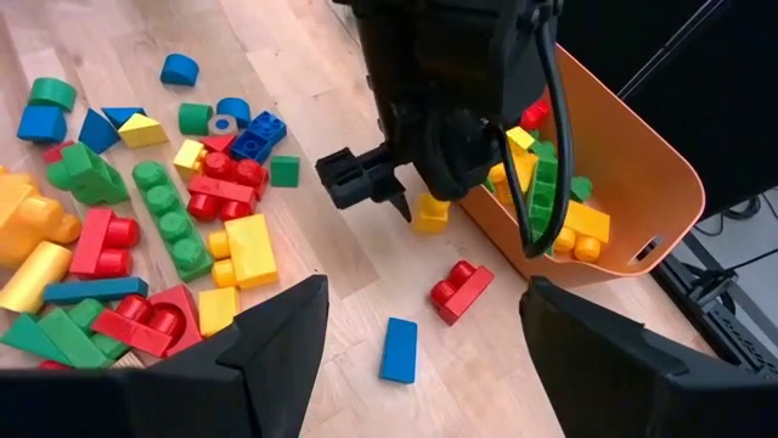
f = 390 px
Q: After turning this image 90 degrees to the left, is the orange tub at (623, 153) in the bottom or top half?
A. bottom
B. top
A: B
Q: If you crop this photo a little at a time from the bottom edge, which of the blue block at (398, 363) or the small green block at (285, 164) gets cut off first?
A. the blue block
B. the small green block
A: A
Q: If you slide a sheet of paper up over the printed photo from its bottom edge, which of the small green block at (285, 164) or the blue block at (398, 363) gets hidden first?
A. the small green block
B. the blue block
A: B
